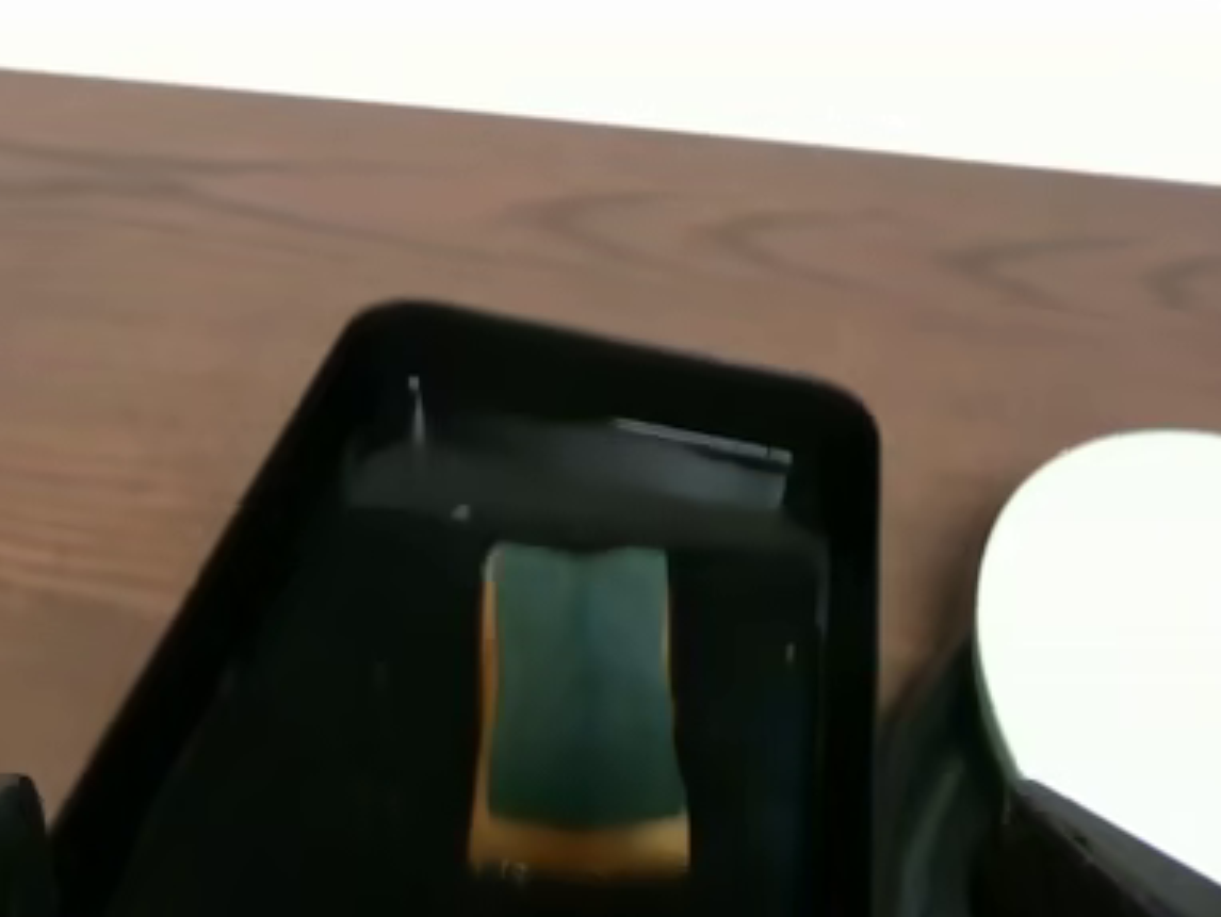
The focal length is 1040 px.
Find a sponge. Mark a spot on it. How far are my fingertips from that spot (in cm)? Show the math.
Where the fingertips would meet: pixel (503, 835), depth ≈ 9.5 cm
Sponge: pixel (583, 704), depth ≈ 27.5 cm
Ahead = object depth − fingertip depth = 27.5 − 9.5 = 18.0 cm
Right of the fingertips ≈ 1.9 cm
Down from the fingertips ≈ 2.9 cm
Distance = √(ahead² + right² + down²) = √(18.0² + 1.9² + 2.9²) = 18.3 cm
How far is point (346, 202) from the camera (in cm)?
49.2
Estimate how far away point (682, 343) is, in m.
0.433
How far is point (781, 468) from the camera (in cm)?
37.5
